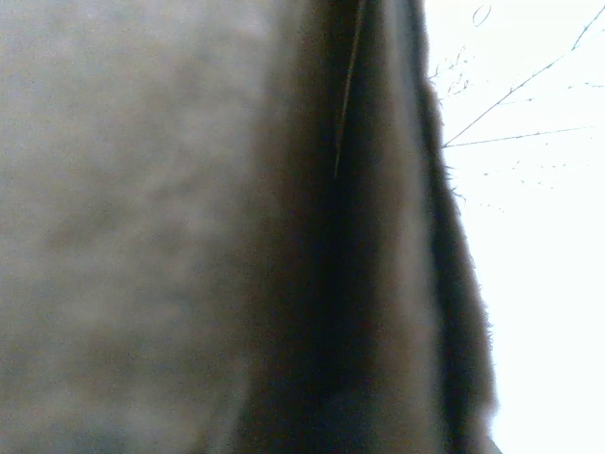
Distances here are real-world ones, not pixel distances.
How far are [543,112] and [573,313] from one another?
0.223 feet

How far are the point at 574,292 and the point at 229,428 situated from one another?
0.364 ft

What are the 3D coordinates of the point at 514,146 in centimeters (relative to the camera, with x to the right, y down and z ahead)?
(5.6, -2.1, 9.9)

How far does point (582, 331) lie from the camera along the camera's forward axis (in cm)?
12.1

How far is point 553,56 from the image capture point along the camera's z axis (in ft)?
0.276

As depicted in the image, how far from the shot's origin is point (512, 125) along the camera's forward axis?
96mm

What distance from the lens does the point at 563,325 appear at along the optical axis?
122 millimetres

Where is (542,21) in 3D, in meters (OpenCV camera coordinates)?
(0.053, -0.045, 0.081)

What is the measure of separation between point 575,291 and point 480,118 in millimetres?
63

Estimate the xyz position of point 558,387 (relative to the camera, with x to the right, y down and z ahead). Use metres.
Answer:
(0.095, 0.060, 0.138)

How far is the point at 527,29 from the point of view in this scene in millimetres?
83

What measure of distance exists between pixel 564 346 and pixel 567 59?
0.095 metres

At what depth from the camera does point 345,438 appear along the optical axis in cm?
5.6

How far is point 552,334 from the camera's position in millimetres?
126

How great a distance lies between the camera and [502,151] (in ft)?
0.331

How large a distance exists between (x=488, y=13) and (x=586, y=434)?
16.0cm

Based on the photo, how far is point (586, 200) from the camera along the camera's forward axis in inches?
3.88

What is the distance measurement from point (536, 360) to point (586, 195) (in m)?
0.069
